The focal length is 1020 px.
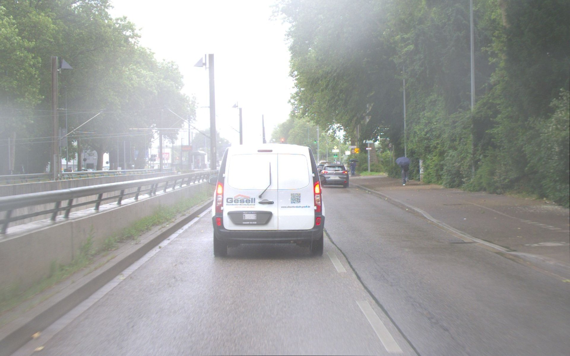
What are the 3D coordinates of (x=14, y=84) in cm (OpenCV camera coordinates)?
(-2055, -689, 7792)

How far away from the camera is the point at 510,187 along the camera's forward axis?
3929cm

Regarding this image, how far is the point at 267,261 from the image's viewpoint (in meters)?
15.7

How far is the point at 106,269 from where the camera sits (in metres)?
13.0

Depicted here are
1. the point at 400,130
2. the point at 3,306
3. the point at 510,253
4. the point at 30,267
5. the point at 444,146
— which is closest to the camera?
the point at 3,306

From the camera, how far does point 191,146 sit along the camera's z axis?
15.0m

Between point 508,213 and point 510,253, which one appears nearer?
point 510,253

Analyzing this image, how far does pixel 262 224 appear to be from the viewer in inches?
591

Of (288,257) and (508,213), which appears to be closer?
(288,257)

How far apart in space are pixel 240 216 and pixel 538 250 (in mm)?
5534

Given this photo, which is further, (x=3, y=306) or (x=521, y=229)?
(x=521, y=229)

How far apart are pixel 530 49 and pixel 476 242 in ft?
43.0

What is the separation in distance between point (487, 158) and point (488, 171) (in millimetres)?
2106

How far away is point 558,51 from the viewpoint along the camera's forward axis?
3127 centimetres

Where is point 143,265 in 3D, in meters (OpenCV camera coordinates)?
(-2.05, 1.33, 14.87)

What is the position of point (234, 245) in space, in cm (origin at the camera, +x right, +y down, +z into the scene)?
(-71, 104, 1501)

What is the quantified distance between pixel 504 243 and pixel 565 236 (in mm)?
1468

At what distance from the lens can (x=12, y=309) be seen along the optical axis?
9151 mm

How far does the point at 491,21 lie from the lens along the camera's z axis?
2002 inches

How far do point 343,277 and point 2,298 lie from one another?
5379 millimetres

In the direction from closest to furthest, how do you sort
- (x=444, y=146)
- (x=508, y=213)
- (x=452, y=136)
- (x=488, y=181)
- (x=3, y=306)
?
(x=3, y=306)
(x=508, y=213)
(x=488, y=181)
(x=452, y=136)
(x=444, y=146)

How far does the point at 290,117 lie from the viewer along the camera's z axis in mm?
14940

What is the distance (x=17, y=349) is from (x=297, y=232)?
736 cm
